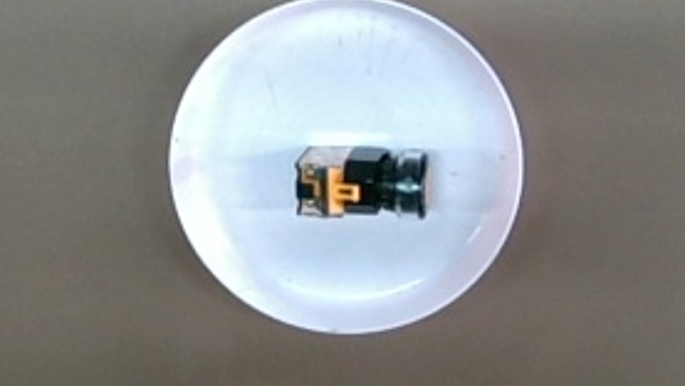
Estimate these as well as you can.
<question>which is bigger, the round pink plate at (223, 228) or the tiny black orange switch, in real life?</question>
<answer>round pink plate</answer>
<question>Please state how far the round pink plate at (223, 228) has to travel left/right, up/down and forward/back, in directions relative to the camera, to get to the tiny black orange switch at (362, 181). In centimetres, please. Positive means left and up and forward.</question>
<answer>[-7.6, 2.4, -4.7]</answer>
